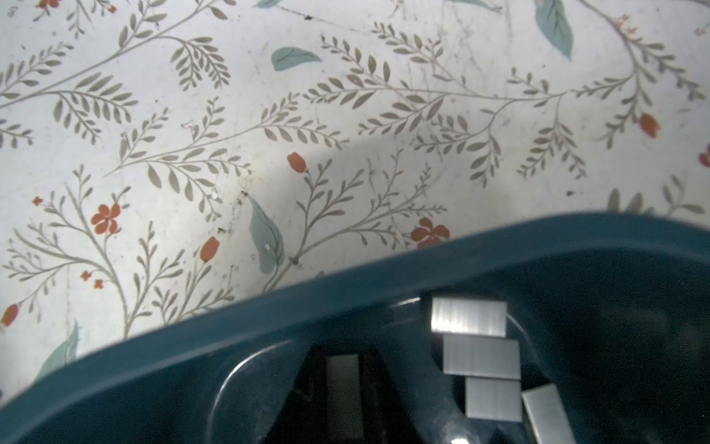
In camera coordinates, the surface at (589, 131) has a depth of 5 inches.
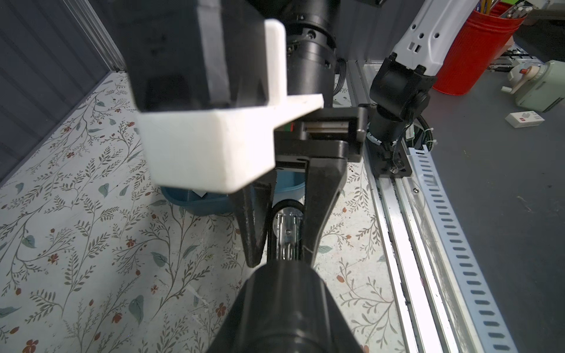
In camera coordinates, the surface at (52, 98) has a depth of 20 inches.
